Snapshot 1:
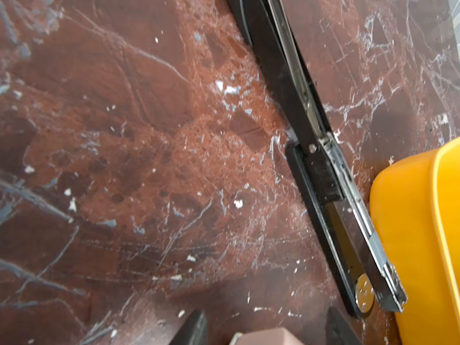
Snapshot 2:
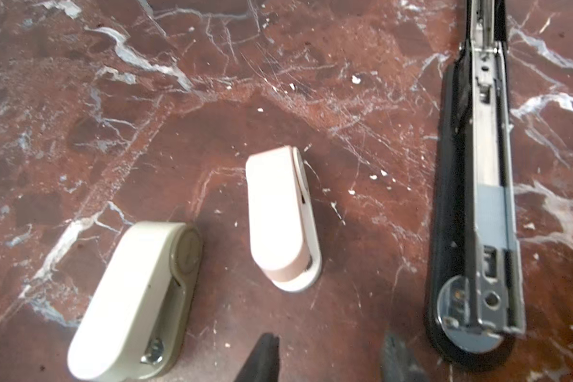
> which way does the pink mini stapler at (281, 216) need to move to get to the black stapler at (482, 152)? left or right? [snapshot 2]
right
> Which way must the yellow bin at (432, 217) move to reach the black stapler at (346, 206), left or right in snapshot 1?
left
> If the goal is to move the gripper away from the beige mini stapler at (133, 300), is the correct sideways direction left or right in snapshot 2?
right
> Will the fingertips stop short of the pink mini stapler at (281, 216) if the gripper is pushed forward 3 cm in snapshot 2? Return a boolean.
true
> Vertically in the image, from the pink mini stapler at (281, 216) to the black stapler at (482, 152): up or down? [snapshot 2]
up
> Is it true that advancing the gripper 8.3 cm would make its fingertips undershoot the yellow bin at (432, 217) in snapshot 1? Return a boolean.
true
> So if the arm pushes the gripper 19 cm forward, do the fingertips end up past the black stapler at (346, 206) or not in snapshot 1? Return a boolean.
true
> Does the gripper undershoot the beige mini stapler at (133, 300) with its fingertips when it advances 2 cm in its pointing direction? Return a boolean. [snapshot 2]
true
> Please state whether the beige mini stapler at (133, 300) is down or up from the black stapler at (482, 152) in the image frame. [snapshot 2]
down
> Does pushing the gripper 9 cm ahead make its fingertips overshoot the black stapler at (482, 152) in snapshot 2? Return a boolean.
true
